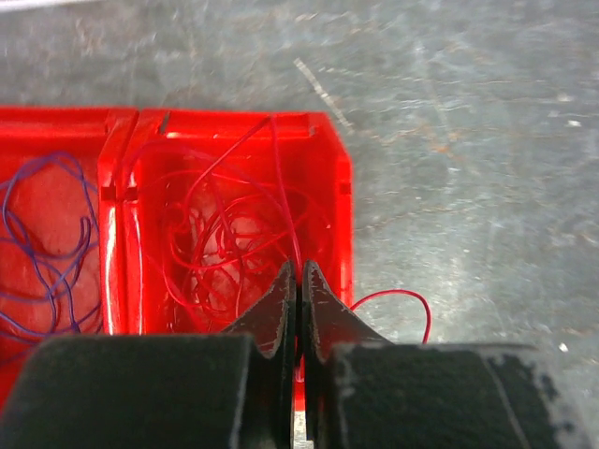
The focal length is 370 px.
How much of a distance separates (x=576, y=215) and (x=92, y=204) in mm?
397

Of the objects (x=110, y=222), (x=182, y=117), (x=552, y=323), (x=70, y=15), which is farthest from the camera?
(x=552, y=323)

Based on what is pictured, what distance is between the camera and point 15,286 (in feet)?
0.787

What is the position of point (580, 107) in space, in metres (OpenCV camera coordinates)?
(0.247, -0.106, 0.326)

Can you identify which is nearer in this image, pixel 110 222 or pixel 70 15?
pixel 110 222

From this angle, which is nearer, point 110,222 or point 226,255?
point 110,222

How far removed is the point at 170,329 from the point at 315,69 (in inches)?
8.45

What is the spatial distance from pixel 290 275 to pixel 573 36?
36.2cm

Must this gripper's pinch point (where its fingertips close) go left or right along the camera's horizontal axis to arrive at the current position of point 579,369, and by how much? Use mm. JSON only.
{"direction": "right", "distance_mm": 27}

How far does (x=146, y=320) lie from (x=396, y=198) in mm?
200

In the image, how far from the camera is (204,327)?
10.32 inches

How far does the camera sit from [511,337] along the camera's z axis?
1.045ft

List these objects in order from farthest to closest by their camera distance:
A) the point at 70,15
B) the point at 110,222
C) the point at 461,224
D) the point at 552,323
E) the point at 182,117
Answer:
1. the point at 552,323
2. the point at 461,224
3. the point at 70,15
4. the point at 182,117
5. the point at 110,222

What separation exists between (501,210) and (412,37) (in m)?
0.161

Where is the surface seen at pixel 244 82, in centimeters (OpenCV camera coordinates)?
(-4.4, -10.4, 26.7)

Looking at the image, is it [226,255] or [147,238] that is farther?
[226,255]

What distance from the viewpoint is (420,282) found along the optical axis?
0.300 m

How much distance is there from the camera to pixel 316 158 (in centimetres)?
23.2

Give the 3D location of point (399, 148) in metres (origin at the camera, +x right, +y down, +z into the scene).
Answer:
(0.075, -0.062, 0.293)

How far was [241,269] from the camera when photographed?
0.267m

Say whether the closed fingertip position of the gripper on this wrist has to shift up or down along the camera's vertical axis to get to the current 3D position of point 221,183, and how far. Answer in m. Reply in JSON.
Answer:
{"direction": "up", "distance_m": 0.049}

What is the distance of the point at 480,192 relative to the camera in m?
0.308

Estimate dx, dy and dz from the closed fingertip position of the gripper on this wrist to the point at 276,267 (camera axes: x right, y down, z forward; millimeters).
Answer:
(-19, 12, 123)

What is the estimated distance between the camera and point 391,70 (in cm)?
28.9

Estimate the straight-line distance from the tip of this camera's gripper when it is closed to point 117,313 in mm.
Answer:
99

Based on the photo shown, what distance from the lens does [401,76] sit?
0.955ft

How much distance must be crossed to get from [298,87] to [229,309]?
172mm
